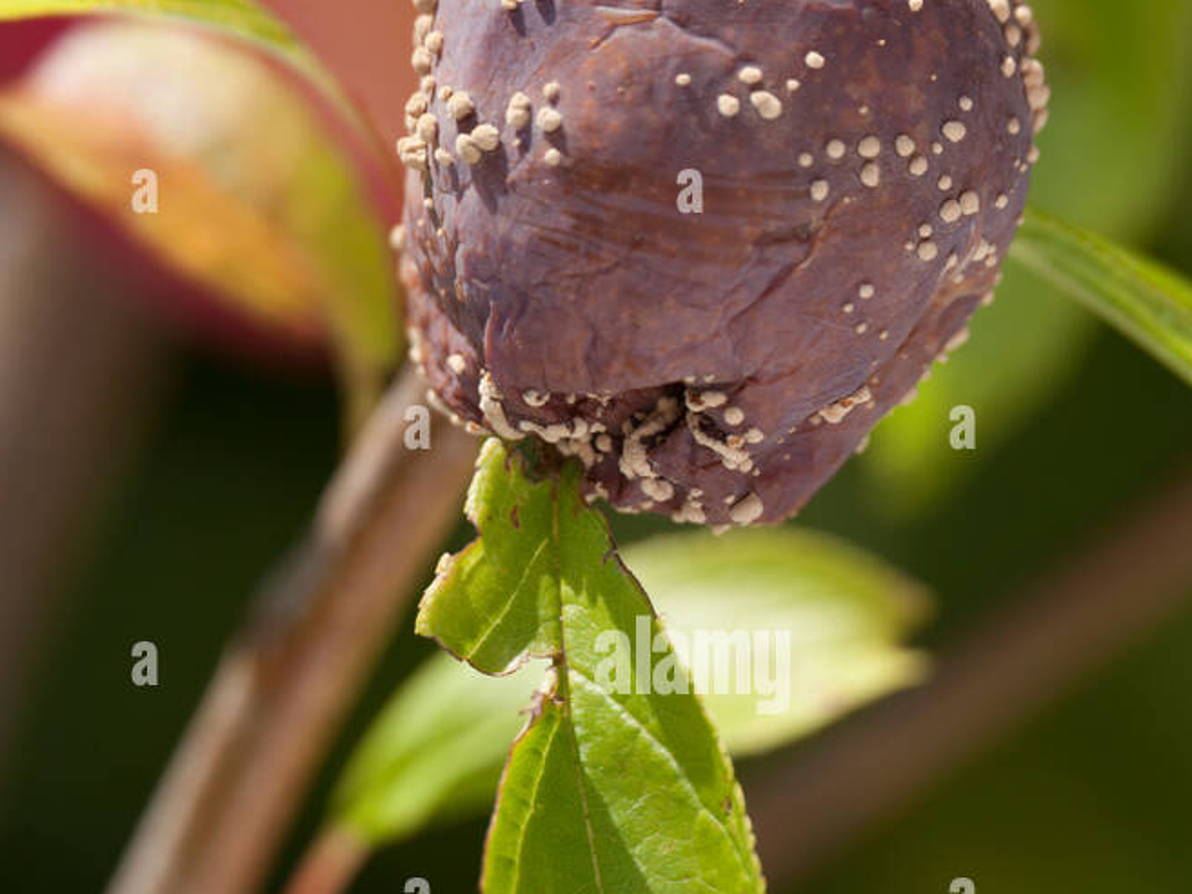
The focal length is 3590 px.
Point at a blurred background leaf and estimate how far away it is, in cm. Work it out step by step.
Pixel: (211, 178)
Edge pixels: (46, 51), (398, 320)
Size in the image = √((398 - 46)² + (320 - 51)²) = 443 px
Physical size ≈ 3.4 cm
Distance = focal length × physical size / size in the image = 3590 × 3.4 / 443 = 27.6 cm
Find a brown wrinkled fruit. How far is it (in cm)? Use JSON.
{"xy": [704, 162], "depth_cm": 19.0}
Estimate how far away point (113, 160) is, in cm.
27.2
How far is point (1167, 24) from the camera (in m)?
0.332
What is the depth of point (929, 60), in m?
0.193
